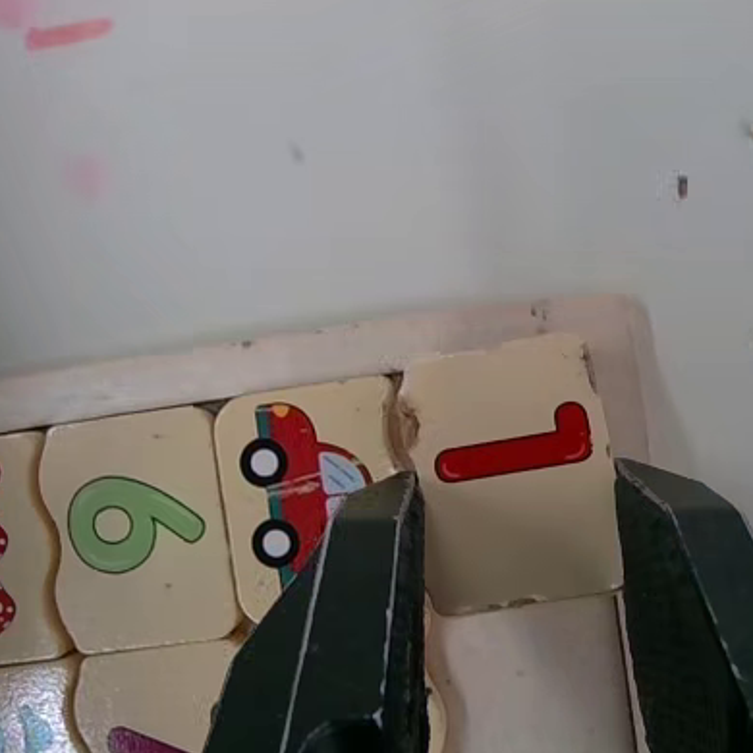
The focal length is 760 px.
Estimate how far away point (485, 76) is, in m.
0.11
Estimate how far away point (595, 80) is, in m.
0.11
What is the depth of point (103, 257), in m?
0.12
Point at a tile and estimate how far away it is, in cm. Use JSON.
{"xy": [128, 481], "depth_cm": 11.5}
